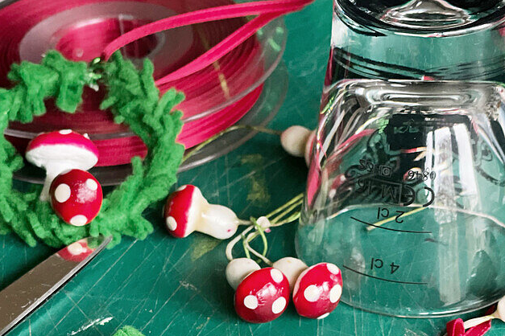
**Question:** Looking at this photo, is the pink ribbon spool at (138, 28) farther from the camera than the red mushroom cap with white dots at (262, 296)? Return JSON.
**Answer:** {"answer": true}

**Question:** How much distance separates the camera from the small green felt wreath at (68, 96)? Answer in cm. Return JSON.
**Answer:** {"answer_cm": 32.6}

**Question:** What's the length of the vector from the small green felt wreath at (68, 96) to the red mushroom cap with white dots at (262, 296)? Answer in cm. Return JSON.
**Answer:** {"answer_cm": 7.3}

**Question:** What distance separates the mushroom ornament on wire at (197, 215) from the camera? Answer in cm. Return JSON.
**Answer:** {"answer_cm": 32.1}

